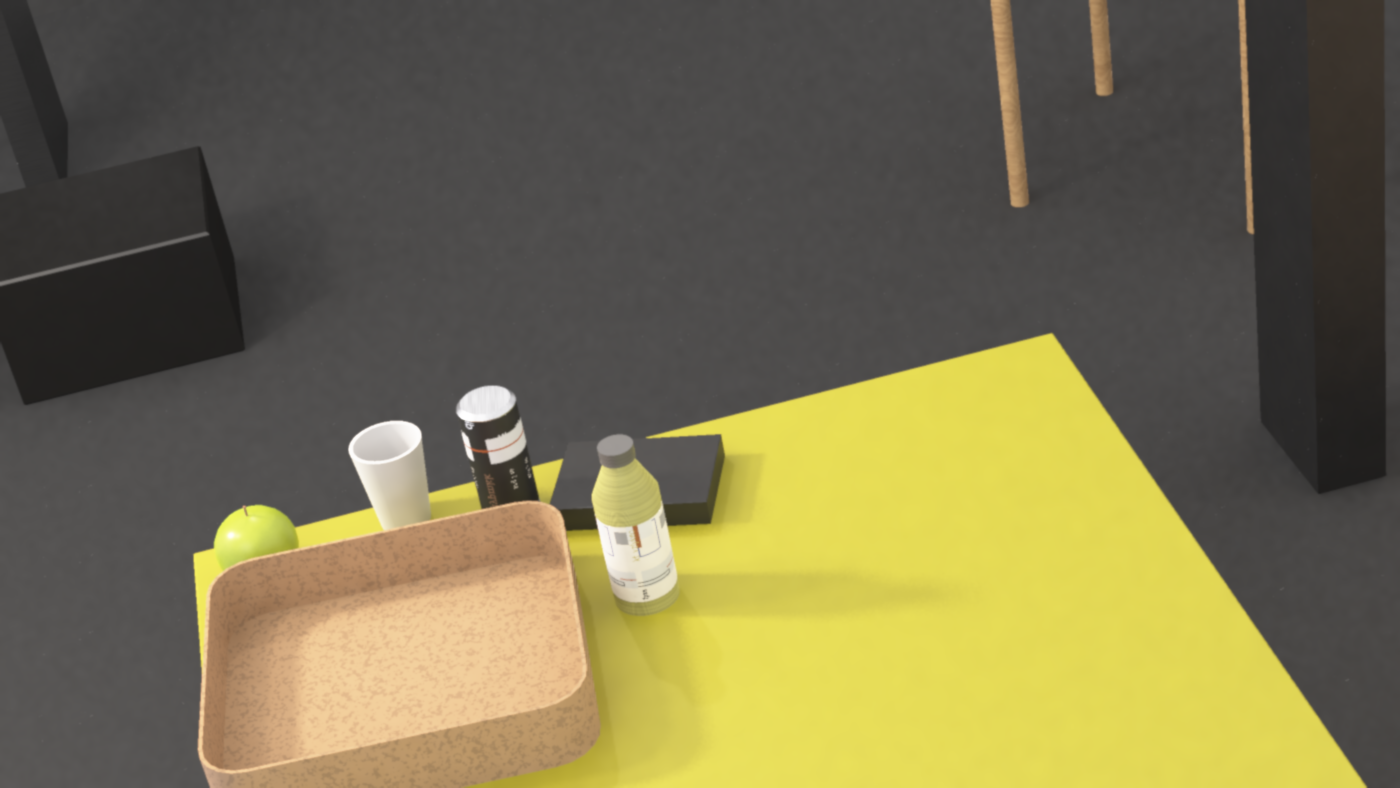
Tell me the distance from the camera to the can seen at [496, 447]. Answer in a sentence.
The depth is 2.12 m.
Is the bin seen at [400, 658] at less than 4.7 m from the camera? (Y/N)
Y.
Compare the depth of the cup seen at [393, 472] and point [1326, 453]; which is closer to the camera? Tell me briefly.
The cup seen at [393, 472], I think.
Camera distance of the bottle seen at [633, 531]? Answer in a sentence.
The camera is 2.01 m from the bottle seen at [633, 531].
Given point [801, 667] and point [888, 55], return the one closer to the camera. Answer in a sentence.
Point [801, 667] is nearer the lens.
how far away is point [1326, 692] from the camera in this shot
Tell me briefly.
Roughly 2.76 m from the viewpoint.
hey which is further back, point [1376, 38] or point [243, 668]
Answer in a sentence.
Point [1376, 38] is the farther one.
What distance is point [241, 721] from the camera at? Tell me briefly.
Roughly 2.02 m from the viewpoint.
